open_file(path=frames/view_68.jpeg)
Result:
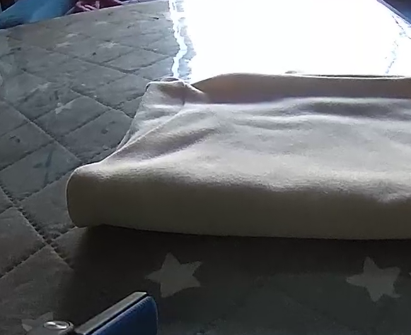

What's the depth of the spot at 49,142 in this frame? 33.4 cm
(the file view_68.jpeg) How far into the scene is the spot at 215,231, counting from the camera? 21.5 cm
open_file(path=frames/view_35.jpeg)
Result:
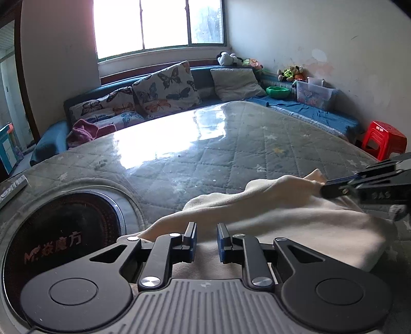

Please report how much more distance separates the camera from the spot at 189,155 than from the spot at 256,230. 15.0 cm
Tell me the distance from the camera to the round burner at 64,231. 19.8 cm
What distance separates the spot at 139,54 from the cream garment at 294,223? 255.9 cm
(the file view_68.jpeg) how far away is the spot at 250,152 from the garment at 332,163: 4.4 cm
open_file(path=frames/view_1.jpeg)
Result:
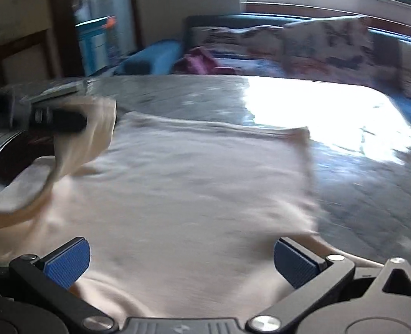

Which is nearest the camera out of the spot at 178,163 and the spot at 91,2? The spot at 178,163
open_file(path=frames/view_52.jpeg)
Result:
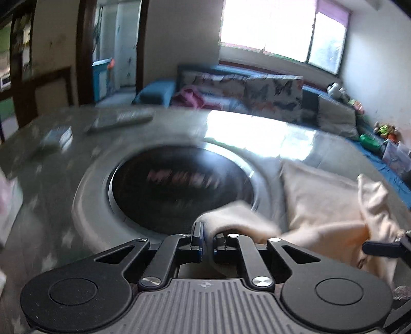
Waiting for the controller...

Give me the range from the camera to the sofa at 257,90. 160.4 cm
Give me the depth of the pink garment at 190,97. 135.9 cm
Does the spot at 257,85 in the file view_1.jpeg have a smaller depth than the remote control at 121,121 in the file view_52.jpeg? No
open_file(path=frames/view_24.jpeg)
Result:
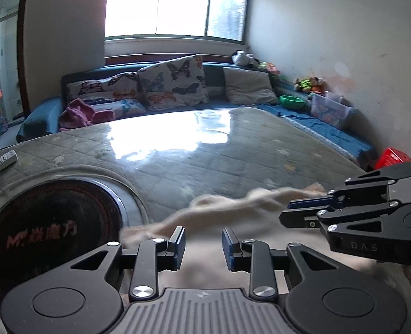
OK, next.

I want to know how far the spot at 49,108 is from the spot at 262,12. 277.3 cm
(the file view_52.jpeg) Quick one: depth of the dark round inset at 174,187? 27.8 cm
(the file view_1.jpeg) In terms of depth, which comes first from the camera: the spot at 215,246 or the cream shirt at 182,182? The spot at 215,246
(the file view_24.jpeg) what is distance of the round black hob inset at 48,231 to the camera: 18.6 cm
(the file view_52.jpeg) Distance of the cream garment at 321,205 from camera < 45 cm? Yes
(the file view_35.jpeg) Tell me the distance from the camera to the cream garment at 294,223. 17.7 cm
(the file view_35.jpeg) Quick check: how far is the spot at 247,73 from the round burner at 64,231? 226.8 cm
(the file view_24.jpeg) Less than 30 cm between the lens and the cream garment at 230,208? Yes
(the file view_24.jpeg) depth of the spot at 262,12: 221.4 cm
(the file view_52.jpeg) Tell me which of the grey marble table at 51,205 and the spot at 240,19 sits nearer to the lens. The grey marble table at 51,205
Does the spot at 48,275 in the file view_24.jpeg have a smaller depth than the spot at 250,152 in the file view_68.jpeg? Yes
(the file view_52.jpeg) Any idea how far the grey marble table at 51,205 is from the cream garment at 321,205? 41.2 cm
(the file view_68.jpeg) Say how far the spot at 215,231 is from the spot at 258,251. 2.2 cm
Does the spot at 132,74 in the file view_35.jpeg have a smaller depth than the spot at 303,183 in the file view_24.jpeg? No
